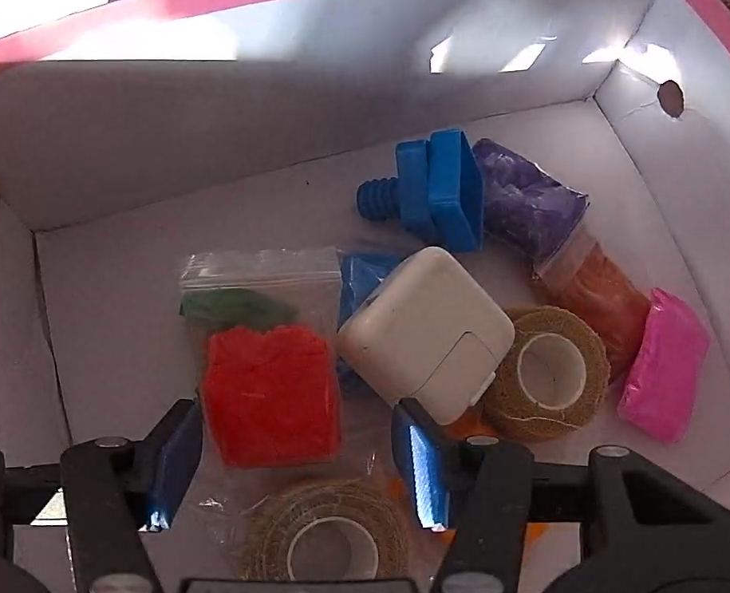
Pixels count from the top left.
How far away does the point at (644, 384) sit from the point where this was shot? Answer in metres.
Approximately 0.218 m
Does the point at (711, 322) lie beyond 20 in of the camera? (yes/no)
No
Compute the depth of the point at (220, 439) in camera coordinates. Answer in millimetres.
Approximately 175 mm
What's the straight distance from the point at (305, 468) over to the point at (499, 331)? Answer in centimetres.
Approximately 7.7 cm
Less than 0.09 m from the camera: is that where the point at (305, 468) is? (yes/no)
No
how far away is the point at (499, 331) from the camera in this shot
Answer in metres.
Approximately 0.194 m
